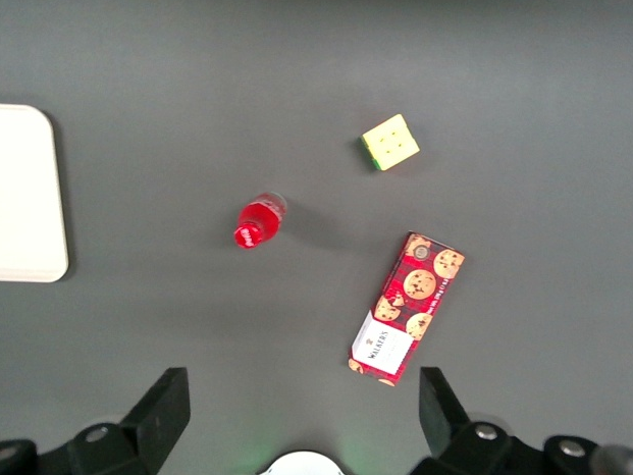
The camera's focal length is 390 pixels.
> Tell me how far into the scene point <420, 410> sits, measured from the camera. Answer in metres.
0.137 metres.
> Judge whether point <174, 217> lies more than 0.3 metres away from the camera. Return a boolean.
True
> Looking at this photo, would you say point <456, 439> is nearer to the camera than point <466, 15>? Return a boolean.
True
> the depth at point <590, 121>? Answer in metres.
0.571 metres.
